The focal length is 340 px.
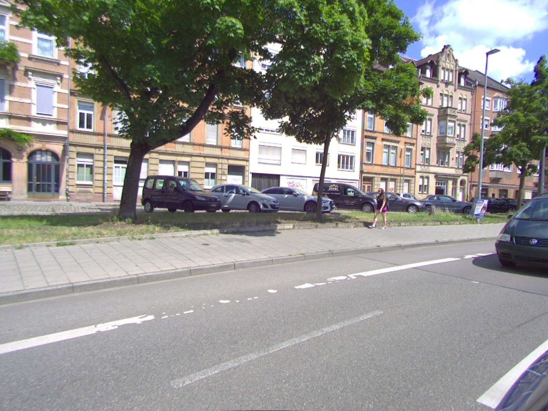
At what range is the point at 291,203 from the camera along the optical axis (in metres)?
18.1

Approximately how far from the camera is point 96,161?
77.6 ft

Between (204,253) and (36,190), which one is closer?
(204,253)

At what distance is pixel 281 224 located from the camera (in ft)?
39.2

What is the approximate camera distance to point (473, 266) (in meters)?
7.82

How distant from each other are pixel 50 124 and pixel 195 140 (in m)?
9.99

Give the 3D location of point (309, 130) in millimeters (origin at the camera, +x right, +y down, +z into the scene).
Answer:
(1548, -3146, 14903)

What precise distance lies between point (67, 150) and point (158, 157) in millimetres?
6082

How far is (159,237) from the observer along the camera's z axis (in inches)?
353

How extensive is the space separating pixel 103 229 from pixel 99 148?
683 inches

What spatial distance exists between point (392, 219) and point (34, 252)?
13.1m

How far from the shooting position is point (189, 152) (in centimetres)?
2702

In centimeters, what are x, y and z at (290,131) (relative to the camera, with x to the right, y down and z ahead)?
(76, -322, 1522)

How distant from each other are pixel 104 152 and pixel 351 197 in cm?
1739

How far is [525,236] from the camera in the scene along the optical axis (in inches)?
297

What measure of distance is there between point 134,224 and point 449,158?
44814 mm

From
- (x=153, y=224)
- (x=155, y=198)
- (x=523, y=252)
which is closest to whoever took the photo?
(x=523, y=252)

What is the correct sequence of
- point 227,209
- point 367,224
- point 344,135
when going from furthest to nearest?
point 344,135 → point 227,209 → point 367,224

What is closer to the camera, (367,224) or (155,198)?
(367,224)

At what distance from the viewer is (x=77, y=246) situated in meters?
7.42

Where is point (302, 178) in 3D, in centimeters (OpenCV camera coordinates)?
(281, -252, 3336)

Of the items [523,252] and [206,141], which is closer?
[523,252]

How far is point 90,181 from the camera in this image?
23787 mm
